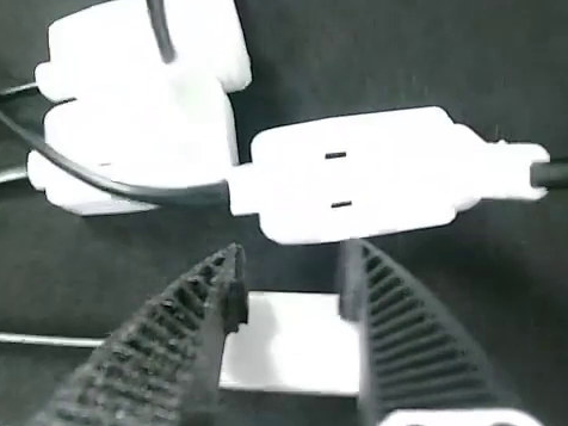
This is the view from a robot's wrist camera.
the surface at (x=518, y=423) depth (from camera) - 7.8 cm
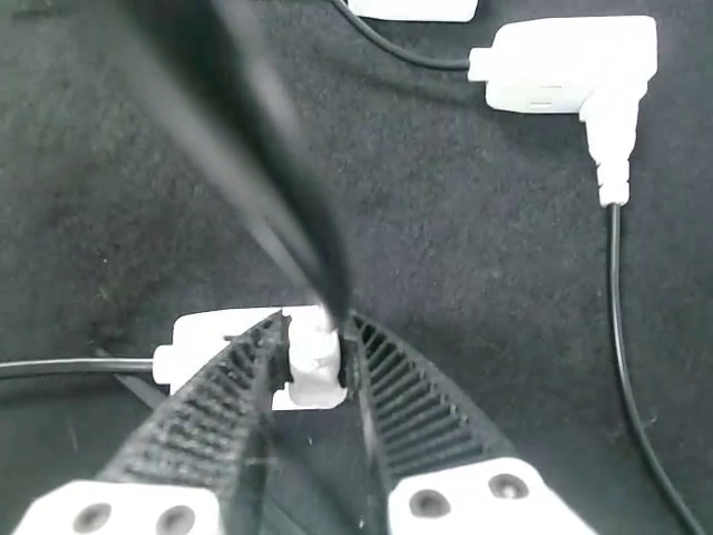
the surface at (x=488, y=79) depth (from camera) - 17.3 cm
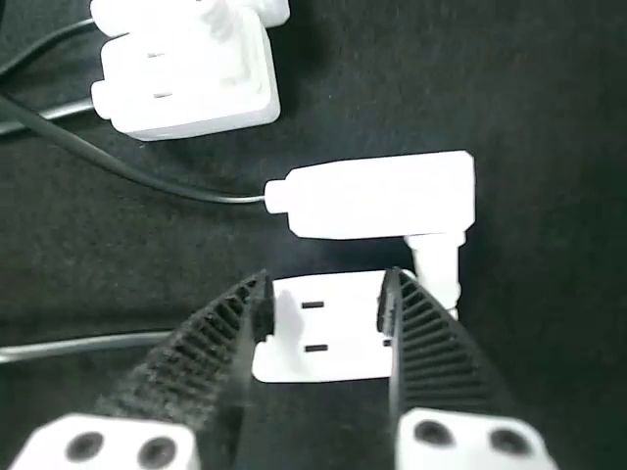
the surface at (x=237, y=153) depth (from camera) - 14.4 cm
